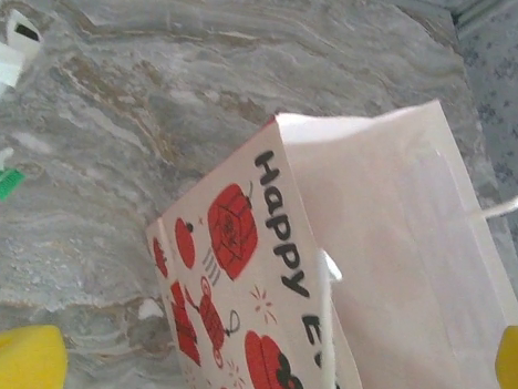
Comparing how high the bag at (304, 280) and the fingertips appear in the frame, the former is higher.
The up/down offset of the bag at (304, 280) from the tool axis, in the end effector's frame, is 0.045 m down.
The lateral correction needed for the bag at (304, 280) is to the right.
